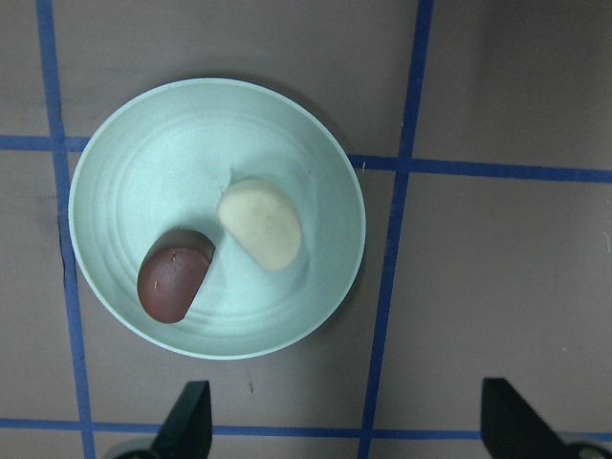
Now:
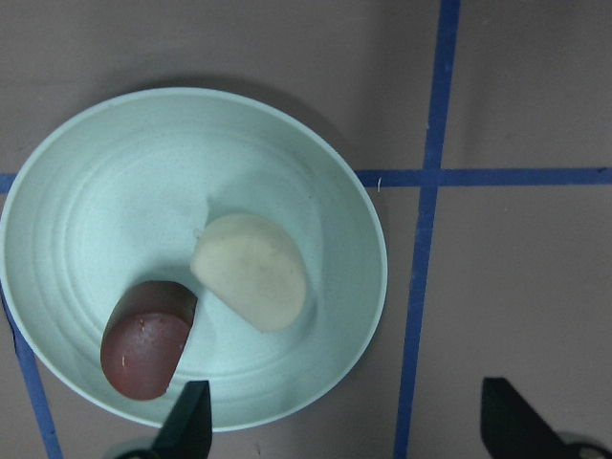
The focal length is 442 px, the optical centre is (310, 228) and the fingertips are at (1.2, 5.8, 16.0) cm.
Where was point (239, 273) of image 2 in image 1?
[252, 219]
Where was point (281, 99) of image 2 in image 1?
[295, 94]
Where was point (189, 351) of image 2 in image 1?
[203, 293]
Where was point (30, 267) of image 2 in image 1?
[89, 209]
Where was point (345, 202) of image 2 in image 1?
[336, 177]
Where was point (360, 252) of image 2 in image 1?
[345, 218]
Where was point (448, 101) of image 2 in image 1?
[418, 106]
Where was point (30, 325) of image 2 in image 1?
[84, 255]
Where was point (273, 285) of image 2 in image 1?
[277, 231]
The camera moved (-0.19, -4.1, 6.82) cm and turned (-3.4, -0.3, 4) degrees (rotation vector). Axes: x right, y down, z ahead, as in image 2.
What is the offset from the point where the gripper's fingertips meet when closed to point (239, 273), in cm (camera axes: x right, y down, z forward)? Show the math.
Match in image 1: (252, 219)
Lens distortion: small
With the camera's turn undone = (252, 219) rotated by (3.4, 0.3, -4) degrees = (253, 197)
Disparity in y = 197 − 273 = -76 px
Pixels from centre = 197 − 228 = -31 px
Depth = (focal length × move down − pixels from centre × move ahead) ÷ disparity = (442 × (-4.1) − (-31) × 6.82) ÷ (-76) = (-1812.2 − (-211.42)) ÷ (-76) = -1600.78 ÷ (-76) = 21.1 cm
Right of the camera = (x − centre x) × depth ÷ focal length = (239 − 310) × 21.1 ÷ 442 = -3.4 cm
Down from the camera = (y − centre y) × depth ÷ focal length = (273 − 228) × 21.1 ÷ 442 = 2.1 cm
From the fingertips = (right, down, depth) − fingertips = (-3.4, 2.1, 21.1) − (1.2, 5.8, 16.0) = (-4.6, -3.7, 5.1) cm
Is that point where the fingertips would close? no
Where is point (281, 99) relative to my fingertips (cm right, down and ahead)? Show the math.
Match in image 1: (295, 94)
Lens distortion: small
With the camera's turn undone = (295, 94) rotated by (3.4, 0.3, -4) degrees = (287, 66)
Disparity in y = 66 − 99 = -33 px
Pixels from centre = 66 − 228 = -162 px
Depth = (focal length × move down − pixels from centre × move ahead) ÷ disparity = (442 × (-4.1) − (-162) × 6.82) ÷ (-33) = (-1812.2 − (-1104.84)) ÷ (-33) = -707.36 ÷ (-33) = 21.4 cm
Right of the camera = (x − centre x) × depth ÷ focal length = (281 − 310) × 21.4 ÷ 442 = -1.4 cm
Down from the camera = (y − centre y) × depth ÷ focal length = (99 − 228) × 21.4 ÷ 442 = -6.2 cm
From the fingertips = (right, down, depth) − fingertips = (-1.4, -6.2, 21.4) − (1.2, 5.8, 16.0) = (-2.6, -12.0, 5.4) cm
Is that point where the fingertips would close? no
